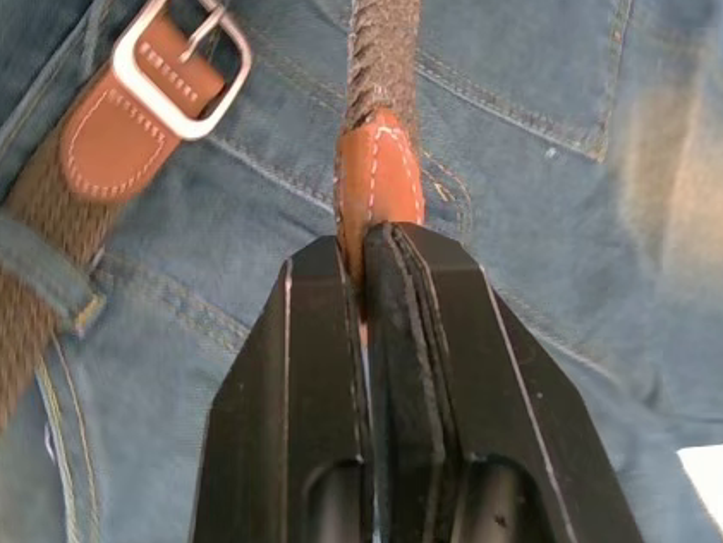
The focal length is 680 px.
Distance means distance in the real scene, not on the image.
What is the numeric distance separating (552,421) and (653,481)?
0.900 feet

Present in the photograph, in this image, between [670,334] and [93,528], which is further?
[670,334]

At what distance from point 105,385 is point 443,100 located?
0.155m

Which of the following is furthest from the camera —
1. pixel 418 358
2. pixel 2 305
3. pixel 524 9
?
pixel 524 9

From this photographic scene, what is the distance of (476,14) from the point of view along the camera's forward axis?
0.862 feet

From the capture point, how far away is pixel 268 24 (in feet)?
0.691

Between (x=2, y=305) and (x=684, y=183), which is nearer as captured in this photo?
(x=2, y=305)

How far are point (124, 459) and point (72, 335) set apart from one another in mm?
38

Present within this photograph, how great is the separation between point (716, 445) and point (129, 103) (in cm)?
31.0

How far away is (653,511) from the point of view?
30.1 centimetres

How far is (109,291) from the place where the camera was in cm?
18.6

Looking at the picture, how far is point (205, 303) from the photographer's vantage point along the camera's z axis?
203 mm

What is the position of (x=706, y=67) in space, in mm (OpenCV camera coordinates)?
(176, -104, 339)

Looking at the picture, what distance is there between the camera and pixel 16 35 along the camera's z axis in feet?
0.550

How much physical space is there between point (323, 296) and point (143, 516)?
14.6 cm

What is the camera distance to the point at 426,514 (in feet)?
0.209

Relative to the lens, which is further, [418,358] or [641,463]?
[641,463]

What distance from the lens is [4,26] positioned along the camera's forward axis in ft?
0.546

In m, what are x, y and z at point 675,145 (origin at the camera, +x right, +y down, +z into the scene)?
(0.152, -0.061, 0.326)

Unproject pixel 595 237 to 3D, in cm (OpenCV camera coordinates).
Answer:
(10.0, -1.5, 29.3)

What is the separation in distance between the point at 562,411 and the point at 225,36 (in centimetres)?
17.1

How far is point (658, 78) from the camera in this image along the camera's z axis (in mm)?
319

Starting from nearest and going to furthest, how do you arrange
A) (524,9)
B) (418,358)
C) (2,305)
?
(418,358), (2,305), (524,9)
